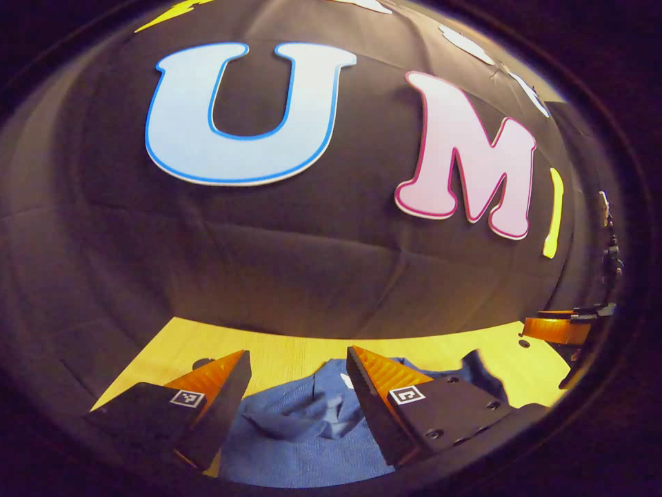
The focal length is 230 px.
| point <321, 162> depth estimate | 29 centimetres. |
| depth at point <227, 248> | 33 centimetres. |
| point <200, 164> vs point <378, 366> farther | Point <200, 164>. |
